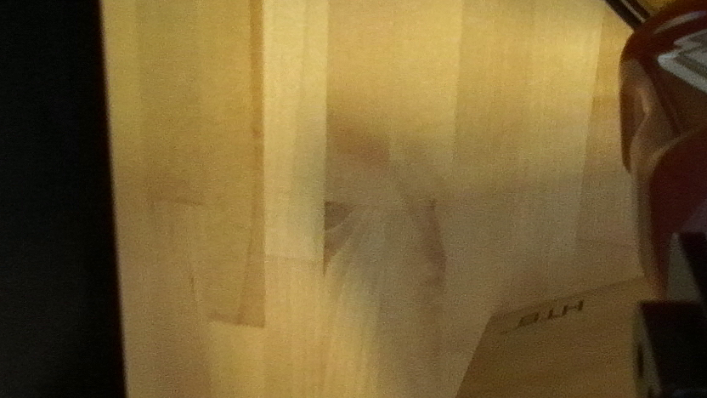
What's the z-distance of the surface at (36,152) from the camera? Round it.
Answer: Approx. 0.62 m
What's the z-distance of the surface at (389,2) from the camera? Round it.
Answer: Approx. 0.37 m
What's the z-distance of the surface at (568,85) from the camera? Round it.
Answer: Approx. 0.35 m
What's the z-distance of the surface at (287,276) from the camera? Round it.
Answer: Approx. 0.42 m
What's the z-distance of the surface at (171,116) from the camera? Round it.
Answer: Approx. 0.42 m
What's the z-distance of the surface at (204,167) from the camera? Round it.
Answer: Approx. 0.42 m
